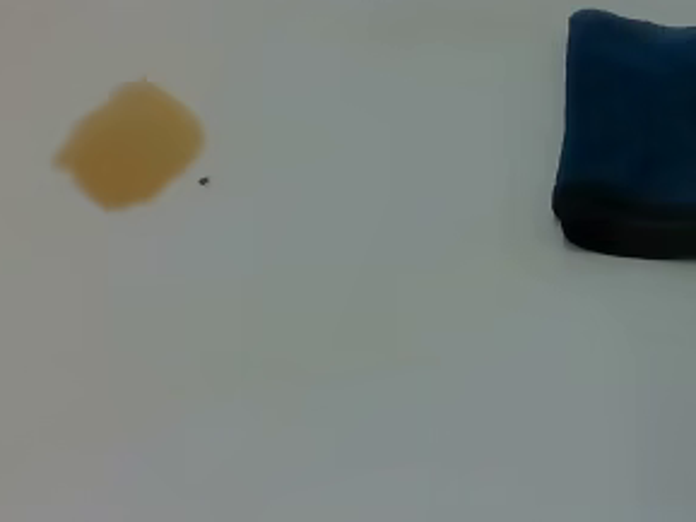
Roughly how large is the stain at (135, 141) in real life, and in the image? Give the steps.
Physical size ≈ 5.6 cm
Opposite edges: (84, 193), (176, 101)
Size in pixels = √((176 - 84)² + (193 - 101)²) = 130 px
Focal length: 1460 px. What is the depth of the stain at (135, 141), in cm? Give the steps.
Depth = focal length × physical size / size in pixels = 1460 × 5.6 / 130 = 62.9 cm
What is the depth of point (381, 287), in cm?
56.0
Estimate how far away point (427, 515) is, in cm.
50.4
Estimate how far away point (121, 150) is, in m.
0.60
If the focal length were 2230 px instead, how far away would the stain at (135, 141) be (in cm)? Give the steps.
Depth = focal length × physical size / size in pixels = 2230 × 5.6 / 130 = 96.1 cm
